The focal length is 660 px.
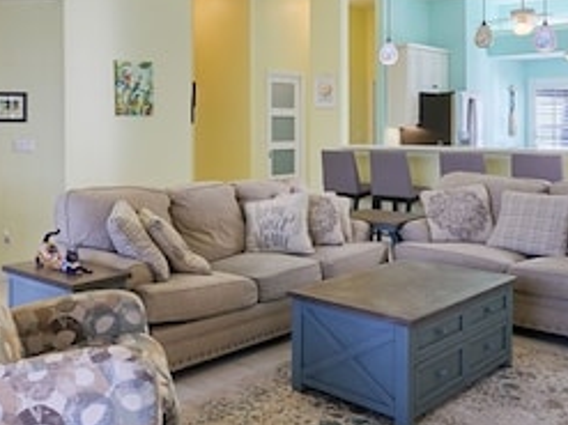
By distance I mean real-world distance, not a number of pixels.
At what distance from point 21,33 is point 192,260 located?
3.08m

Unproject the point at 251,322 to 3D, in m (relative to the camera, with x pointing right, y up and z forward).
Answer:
(-0.21, -0.61, 3.86)

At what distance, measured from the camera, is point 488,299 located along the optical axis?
354cm

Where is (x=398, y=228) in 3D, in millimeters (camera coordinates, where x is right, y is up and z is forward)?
(834, -94, 5190)

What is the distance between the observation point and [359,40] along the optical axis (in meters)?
10.3

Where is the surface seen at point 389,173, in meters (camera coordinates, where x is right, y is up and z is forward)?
(0.98, 0.40, 6.51)

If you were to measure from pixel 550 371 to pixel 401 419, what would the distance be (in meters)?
1.20

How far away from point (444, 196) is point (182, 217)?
1.97m

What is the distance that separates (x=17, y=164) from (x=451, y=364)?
4.09 m

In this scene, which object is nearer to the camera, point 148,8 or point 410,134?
point 148,8

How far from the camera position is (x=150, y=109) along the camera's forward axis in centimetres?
639

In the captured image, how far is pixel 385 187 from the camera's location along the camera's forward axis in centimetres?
660

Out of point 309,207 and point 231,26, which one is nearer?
point 309,207

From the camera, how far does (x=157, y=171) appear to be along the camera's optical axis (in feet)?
21.5

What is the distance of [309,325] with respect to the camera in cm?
328

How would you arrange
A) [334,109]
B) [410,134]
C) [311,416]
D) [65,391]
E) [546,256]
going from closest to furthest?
[65,391] < [311,416] < [546,256] < [334,109] < [410,134]

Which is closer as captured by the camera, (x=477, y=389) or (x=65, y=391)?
(x=65, y=391)

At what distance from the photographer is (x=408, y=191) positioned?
254 inches

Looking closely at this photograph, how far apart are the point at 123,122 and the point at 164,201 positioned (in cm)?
231

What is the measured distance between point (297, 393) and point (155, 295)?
838mm

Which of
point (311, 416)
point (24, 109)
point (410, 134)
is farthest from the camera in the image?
point (410, 134)

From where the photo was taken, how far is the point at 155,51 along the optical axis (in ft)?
20.9

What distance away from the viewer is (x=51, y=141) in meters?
5.63
